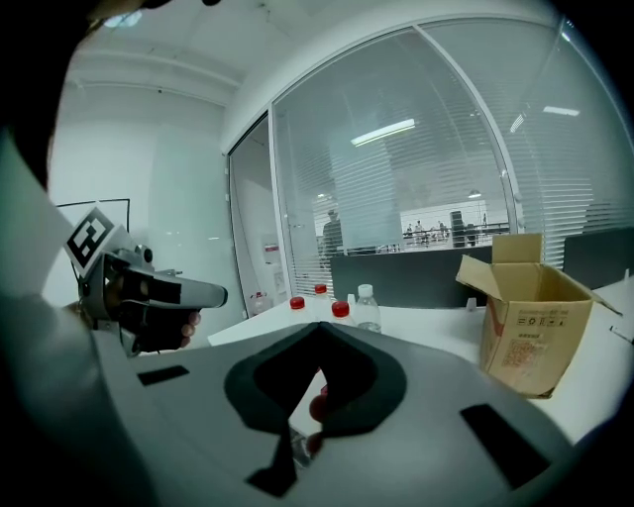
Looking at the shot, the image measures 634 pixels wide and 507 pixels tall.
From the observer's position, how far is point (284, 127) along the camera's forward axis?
94.2 centimetres

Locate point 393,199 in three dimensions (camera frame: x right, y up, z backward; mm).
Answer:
(350, 229, -633)

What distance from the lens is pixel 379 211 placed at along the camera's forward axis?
0.680 meters

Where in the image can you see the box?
[525, 311]

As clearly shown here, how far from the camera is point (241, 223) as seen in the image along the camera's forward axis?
191.8 cm

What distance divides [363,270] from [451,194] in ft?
1.694

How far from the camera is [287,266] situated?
1.031m

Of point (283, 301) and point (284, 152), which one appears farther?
point (283, 301)

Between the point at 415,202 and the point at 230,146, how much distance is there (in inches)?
78.46

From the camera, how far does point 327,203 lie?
0.838 meters

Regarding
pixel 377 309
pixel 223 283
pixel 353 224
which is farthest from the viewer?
pixel 223 283

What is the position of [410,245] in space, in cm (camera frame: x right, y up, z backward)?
(42.0, 1.7, -61.8)

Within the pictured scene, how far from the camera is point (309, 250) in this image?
0.960 metres

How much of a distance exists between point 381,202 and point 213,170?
1.823 metres

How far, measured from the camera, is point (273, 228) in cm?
238.8

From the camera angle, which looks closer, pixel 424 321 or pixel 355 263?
pixel 424 321

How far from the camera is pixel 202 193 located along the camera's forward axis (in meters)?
1.300

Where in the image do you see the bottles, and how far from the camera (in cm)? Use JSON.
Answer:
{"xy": [340, 309], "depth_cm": 25.6}

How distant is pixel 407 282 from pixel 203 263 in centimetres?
167.5
